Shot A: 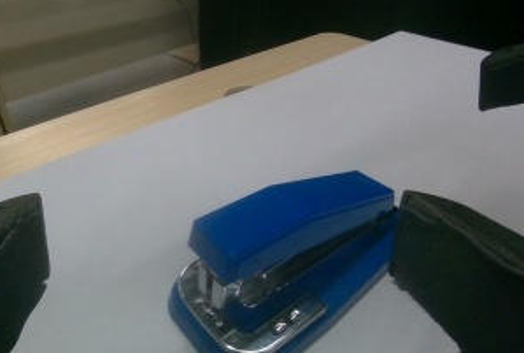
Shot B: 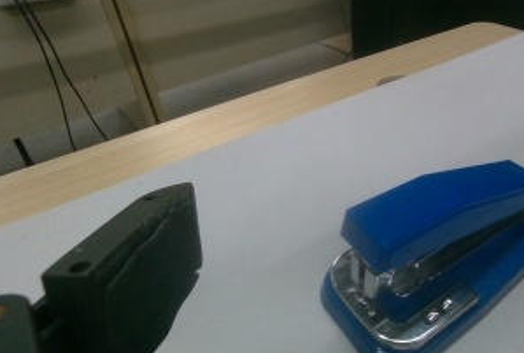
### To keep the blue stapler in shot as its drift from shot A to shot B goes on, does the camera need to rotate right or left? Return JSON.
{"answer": "right"}

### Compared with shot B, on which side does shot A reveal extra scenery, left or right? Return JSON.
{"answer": "right"}

